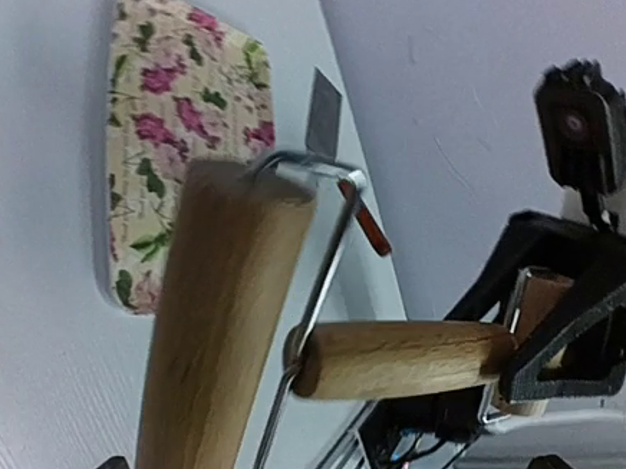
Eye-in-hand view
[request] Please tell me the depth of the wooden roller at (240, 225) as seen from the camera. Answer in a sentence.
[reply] From the lens, the wooden roller at (240, 225) is about 0.10 m away.
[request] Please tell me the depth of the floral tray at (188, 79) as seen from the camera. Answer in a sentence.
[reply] From the lens, the floral tray at (188, 79) is about 0.44 m away.
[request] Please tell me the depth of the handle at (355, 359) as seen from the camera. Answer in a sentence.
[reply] From the lens, the handle at (355, 359) is about 0.14 m away.
